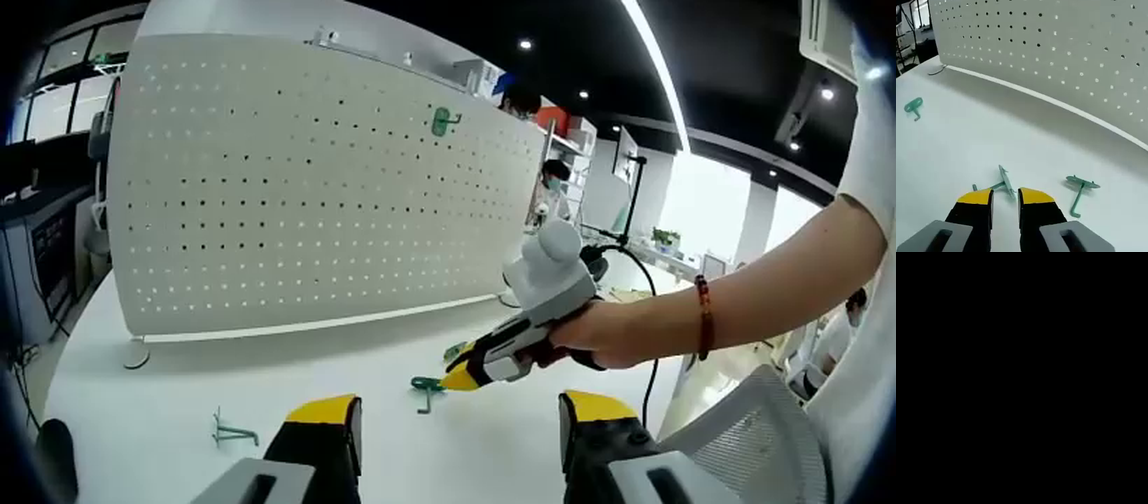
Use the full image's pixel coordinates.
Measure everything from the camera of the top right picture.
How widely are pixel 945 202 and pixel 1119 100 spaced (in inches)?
10.92

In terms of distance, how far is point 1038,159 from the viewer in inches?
7.04

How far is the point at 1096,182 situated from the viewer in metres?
0.158

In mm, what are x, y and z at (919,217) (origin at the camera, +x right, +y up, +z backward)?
(-116, -111, -107)

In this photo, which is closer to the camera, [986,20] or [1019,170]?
[1019,170]

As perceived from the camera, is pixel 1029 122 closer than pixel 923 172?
No

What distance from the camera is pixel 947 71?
0.339 metres

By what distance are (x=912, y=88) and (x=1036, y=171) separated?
0.366 m

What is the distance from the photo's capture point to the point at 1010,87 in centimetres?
28.5

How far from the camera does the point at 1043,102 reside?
0.257 meters

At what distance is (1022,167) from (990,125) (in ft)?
0.274

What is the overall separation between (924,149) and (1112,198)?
274 millimetres

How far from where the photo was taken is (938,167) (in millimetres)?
157

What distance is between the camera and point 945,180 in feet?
0.483

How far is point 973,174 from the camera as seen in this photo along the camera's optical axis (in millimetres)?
158

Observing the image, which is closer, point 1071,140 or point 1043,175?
point 1043,175

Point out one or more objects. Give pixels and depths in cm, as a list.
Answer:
- pegboard (1083, 38): 15.5 cm

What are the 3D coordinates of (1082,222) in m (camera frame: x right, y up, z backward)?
(0.072, -0.109, -0.123)
